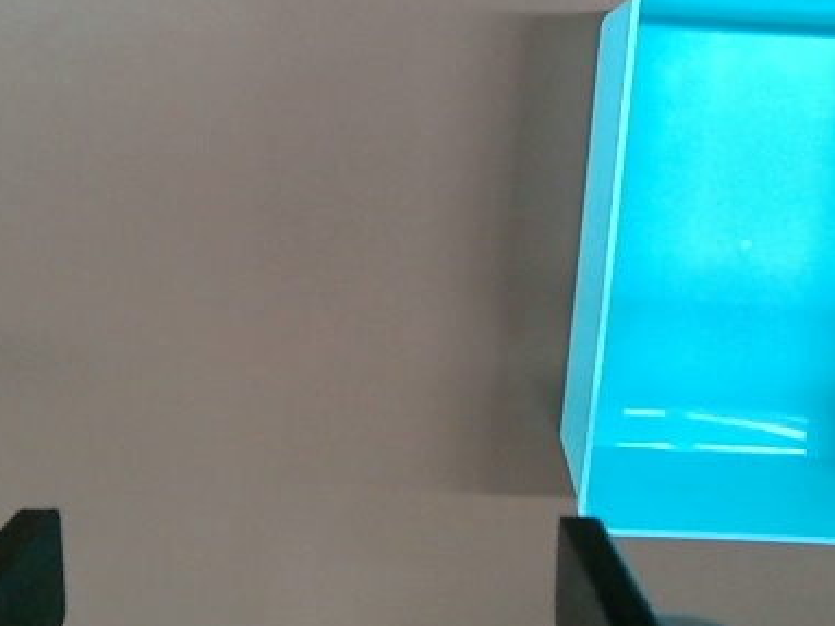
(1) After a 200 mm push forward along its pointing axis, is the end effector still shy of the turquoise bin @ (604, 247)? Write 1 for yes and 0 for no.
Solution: 1
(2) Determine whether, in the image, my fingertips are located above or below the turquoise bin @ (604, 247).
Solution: below
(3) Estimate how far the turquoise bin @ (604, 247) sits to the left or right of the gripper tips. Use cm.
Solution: right 14.4
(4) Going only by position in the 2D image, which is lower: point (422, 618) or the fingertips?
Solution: point (422, 618)
